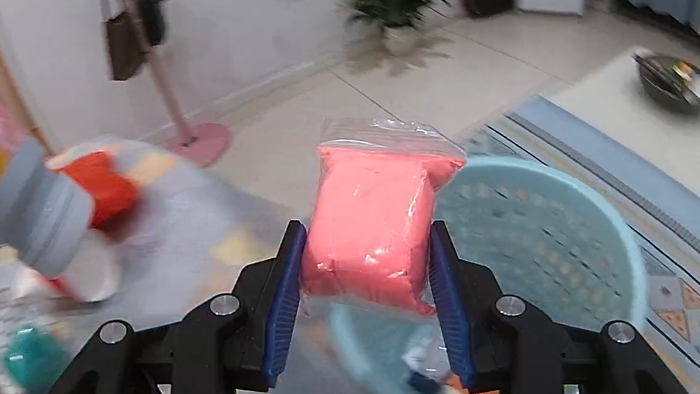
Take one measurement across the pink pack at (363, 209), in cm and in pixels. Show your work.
Physical size ≈ 3.7 cm
Endpoints: (316, 201), (430, 221)
Size in the image = √((430 - 316)² + (221 - 201)²) = 116 px
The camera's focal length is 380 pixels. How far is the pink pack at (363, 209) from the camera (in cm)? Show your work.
Depth = focal length · physical size / size in the image = 380 · 3.7 / 116 = 12.1 cm
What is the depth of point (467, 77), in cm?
178.8
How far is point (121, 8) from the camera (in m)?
1.210
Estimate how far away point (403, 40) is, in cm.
193.4
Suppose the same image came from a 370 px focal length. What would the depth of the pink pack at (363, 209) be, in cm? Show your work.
Depth = focal length · physical size / size in the image = 370 · 3.7 / 116 = 11.8 cm
